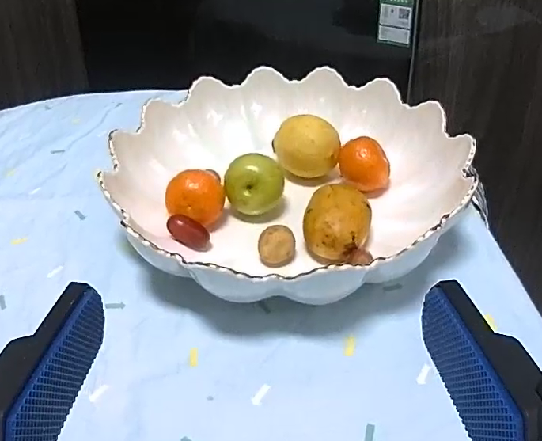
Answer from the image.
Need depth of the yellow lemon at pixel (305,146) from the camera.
39.3 cm

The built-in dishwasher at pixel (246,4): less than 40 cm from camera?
no

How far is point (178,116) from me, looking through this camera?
43.6 cm

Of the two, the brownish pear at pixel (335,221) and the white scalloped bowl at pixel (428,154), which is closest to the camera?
the brownish pear

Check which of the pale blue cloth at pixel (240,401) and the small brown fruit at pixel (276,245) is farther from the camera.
the small brown fruit

